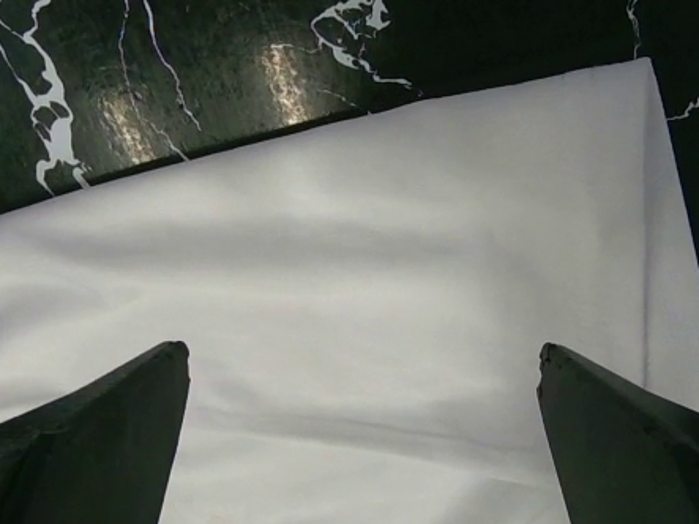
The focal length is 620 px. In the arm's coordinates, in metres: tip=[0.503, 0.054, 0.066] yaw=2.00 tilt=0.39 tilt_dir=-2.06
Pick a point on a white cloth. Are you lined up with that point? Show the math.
White cloth: at (365, 280)
Where the gripper would land: (401, 250)
Offset right in the picture: about -0.012 m
Offset up in the picture: about -0.013 m
Picture right, in the arm's axes = (cos(yaw), sin(yaw)) = (cos(2.00), sin(2.00)) = (-0.416, 0.909)
Picture up, in the arm's axes = (-sin(yaw), cos(yaw)) = (-0.909, -0.416)
Move = offset right * picture right + offset up * picture up = -0.012 * (-0.416, 0.909) + (-0.013) * (-0.909, -0.416) = (0.017, -0.006) m
New position = tip + move = (0.503, 0.054) + (0.017, -0.006) = (0.520, 0.048) m
Length of the move = sqrt(0.017^2 + (-0.006)^2) = 0.018 m
Lined up (within 0.02 m)? 0.018 < 0.02, so yes
